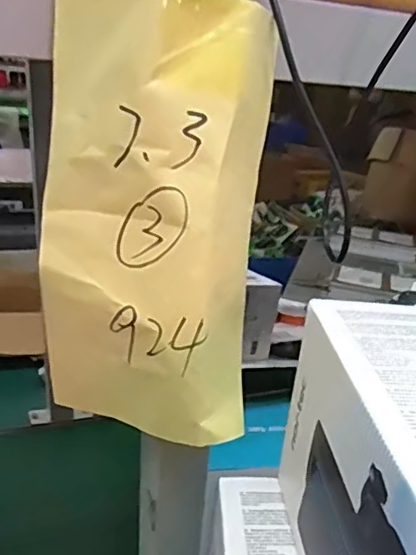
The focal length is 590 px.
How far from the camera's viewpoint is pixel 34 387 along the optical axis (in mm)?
1033

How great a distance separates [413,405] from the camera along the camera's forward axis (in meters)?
0.205

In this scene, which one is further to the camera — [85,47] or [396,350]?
[85,47]

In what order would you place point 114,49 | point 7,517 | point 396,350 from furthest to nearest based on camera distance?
point 7,517 → point 114,49 → point 396,350

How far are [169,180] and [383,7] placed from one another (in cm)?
17.2

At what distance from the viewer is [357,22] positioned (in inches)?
14.21

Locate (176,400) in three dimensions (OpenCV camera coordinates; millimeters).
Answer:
(-18, 70, 325)

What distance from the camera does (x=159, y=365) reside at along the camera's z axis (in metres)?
0.320

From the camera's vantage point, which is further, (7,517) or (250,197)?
(7,517)

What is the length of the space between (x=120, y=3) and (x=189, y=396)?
19.1cm

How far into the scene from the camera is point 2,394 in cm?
102.6

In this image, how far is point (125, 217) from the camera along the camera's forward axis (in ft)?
1.001

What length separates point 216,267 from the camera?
31.6cm

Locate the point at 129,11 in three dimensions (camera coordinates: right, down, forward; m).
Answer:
(-0.034, -0.115, 0.284)

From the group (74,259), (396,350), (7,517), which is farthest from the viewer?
(7,517)

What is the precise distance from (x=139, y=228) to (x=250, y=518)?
16.5cm

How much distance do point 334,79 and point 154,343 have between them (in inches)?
7.39

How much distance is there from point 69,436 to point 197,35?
2.564ft

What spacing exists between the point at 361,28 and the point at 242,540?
0.296 metres

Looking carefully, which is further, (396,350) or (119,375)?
(119,375)

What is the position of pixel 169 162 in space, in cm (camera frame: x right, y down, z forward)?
(-1.8, -5.3, 29.6)

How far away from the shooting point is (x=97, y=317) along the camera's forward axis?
31.9cm

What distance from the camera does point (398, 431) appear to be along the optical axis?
0.615 feet
